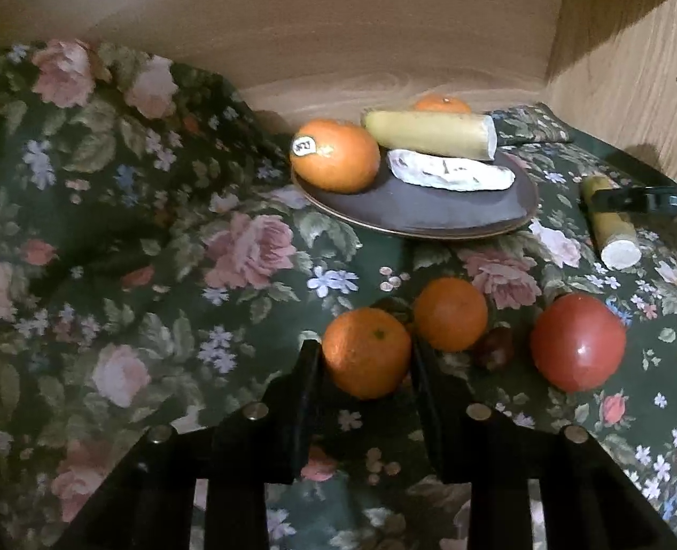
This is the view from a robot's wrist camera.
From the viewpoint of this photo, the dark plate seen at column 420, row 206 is 22.6 cm away.
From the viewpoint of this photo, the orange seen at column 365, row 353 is 10.9 cm away.
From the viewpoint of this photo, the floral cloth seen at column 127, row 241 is 18.5 cm away.
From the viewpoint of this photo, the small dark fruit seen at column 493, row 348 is 14.4 cm away.
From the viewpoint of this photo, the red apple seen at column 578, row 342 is 11.0 cm away.
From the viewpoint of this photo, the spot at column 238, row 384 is 14.5 cm away.
